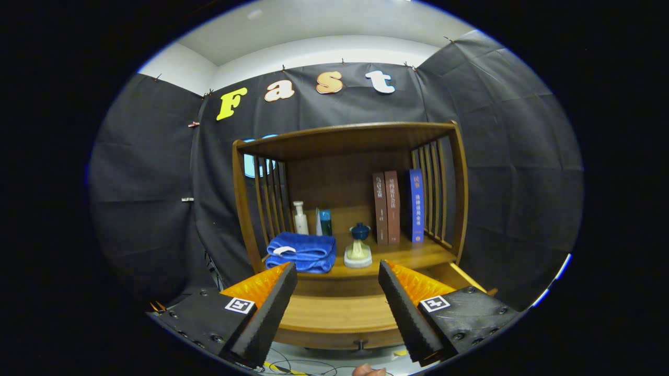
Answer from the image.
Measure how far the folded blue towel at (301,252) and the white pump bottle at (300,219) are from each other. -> Straight-line distance, the folded blue towel at (301,252) to the white pump bottle at (300,219): 191 millimeters.
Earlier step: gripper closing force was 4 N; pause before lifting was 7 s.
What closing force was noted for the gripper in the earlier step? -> The gripper's closing force was noted as 4 N.
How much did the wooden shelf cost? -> Can't tell from the photo.
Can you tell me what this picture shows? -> A fisheye view over two gripper fingers shows a wooden shelf holding a folded cloth, some books, bottles and a small item on a white base, with dark sheets hung on the walls around it.
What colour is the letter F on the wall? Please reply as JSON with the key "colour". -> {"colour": "yellow"}
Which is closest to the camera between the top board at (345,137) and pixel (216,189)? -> Looking at the top board at (345,137) and pixel (216,189), what sits nearer the lens is the top board at (345,137).
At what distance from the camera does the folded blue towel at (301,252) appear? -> Seen from the camera, the folded blue towel at (301,252) lies at a depth of 415 millimeters.
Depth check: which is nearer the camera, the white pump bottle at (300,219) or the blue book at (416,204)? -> Of the white pump bottle at (300,219) and the blue book at (416,204), the one in front from the camera's view is the blue book.
